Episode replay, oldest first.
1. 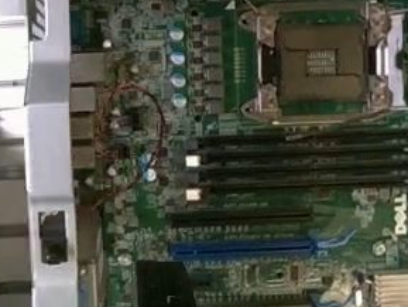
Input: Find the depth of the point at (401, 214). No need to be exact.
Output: Estimated at 390 mm.
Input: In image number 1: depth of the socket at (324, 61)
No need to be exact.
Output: About 367 mm from the camera.
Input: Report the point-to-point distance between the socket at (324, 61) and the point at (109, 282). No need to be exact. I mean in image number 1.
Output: 197 mm
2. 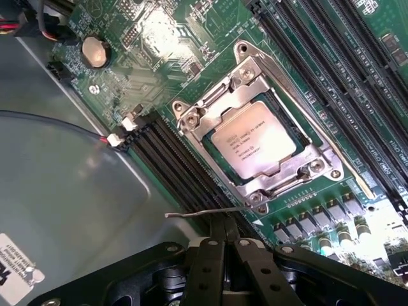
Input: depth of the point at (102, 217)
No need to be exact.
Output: Close to 164 mm.
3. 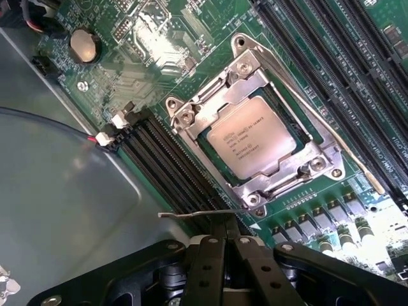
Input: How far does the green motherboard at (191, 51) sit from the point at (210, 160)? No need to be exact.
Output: Around 70 mm.
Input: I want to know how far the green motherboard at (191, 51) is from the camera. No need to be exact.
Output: Somewhere near 149 mm.
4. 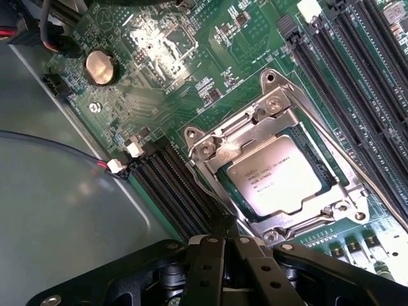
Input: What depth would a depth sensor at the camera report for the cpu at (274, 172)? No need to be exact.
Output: 143 mm, roughly.
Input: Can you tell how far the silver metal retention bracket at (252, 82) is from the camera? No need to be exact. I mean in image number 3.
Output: Somewhere near 138 mm.
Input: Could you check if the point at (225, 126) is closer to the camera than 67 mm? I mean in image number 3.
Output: no
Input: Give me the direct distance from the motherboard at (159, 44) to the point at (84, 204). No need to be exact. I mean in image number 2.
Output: My estimate is 113 mm.
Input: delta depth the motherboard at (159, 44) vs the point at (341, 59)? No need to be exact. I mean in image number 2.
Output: Close to 32 mm.
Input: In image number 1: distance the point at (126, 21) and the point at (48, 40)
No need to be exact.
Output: I'd say 144 mm.
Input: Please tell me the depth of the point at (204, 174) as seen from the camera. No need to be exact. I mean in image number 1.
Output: Close to 360 mm.
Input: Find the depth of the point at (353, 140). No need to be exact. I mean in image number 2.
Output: It's roughly 142 mm from the lens.
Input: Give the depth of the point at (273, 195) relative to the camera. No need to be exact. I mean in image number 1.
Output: Roughly 373 mm from the viewpoint.
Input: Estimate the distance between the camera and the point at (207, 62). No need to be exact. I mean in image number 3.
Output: 149 mm or so.
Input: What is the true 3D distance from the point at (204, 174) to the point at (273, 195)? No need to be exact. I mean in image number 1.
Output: Around 48 mm, point to point.
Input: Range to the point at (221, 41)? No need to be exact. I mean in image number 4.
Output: Around 135 mm.
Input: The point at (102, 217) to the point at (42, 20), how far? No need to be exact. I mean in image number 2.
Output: Just about 127 mm.
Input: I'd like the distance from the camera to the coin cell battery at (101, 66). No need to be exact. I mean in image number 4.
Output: 155 mm.
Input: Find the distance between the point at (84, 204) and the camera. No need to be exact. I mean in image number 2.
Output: Approximately 160 mm.
